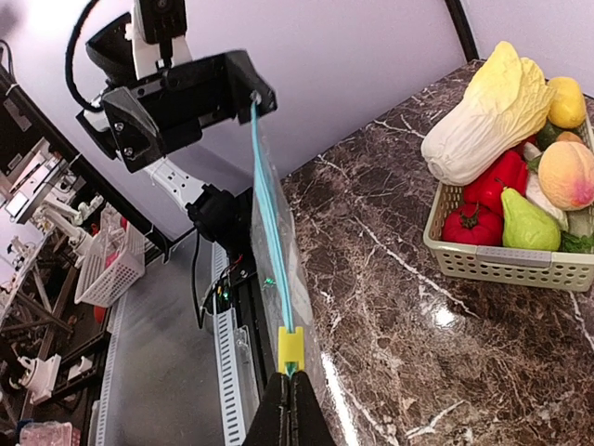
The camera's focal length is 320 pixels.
In this image, the depth of the pale cabbage @ column 483, row 122 is roughly 300mm.
The straight-line distance between the pale cabbage @ column 483, row 122 and the surface at column 174, row 126 is 320mm.
By my estimate, the yellow slider @ column 290, row 348 is 96mm from the camera.
From the green fruit @ column 529, row 224 to the yellow slider @ column 290, row 348 it is 292mm.
